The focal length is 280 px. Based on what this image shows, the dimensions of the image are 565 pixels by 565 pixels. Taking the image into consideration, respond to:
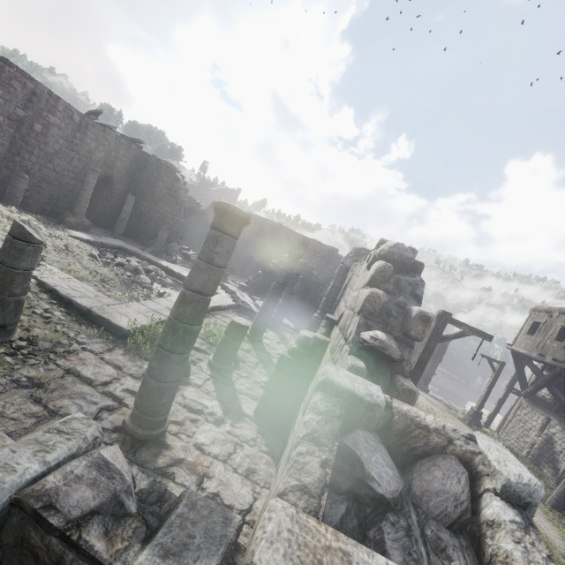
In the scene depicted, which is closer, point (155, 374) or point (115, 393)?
point (155, 374)

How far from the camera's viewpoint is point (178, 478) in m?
4.12

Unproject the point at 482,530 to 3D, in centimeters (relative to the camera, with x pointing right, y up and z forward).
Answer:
(113, -140, 160)

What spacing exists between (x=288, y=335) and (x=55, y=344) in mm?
10290

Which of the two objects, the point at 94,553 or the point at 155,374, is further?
the point at 155,374

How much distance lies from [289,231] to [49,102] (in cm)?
2087

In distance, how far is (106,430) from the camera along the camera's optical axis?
14.6 ft

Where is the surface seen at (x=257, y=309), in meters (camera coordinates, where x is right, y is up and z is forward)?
(-1.33, -1.42, 14.90)

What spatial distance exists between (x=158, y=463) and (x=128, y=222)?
23.5 metres

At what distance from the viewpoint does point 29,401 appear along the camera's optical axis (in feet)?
14.3

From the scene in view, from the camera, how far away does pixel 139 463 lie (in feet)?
13.5

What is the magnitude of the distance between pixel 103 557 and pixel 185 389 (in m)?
5.17

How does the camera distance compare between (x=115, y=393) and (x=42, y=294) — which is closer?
(x=115, y=393)

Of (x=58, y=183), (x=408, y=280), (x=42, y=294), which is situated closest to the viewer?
(x=408, y=280)

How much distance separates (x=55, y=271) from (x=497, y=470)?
36.0 ft

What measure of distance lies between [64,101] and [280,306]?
1741 centimetres

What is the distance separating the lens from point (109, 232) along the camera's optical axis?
21.5 m

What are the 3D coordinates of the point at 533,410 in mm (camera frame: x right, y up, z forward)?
(15350, -7850, 17266)

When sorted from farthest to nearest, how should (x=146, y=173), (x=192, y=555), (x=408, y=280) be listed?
(x=146, y=173) > (x=408, y=280) > (x=192, y=555)

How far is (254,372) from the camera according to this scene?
8.77 metres

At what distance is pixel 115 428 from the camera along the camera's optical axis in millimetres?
4559

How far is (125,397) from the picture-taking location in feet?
17.5

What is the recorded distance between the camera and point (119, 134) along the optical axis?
21.5 meters
